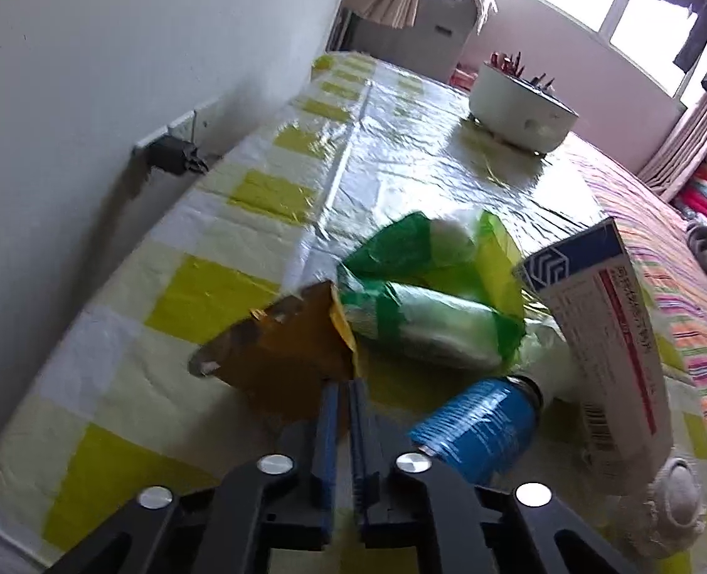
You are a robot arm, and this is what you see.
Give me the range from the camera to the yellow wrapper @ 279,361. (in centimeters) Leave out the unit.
12.3
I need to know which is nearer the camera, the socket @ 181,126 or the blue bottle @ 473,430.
blue bottle
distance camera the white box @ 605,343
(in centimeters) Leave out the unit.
17.5
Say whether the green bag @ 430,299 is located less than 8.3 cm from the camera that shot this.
no
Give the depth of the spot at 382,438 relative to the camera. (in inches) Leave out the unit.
3.6
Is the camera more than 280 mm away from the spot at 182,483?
no
